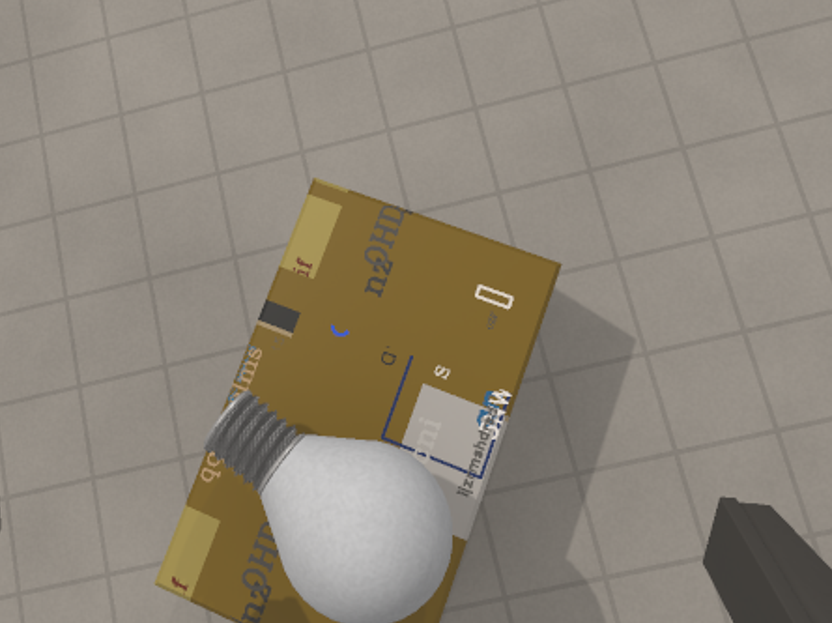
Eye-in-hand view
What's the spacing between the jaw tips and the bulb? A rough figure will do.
14 mm away.
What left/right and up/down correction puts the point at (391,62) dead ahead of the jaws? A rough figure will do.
Shift 11 mm right and 32 mm up.
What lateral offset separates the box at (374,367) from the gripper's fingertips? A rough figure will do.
About 5 mm right.
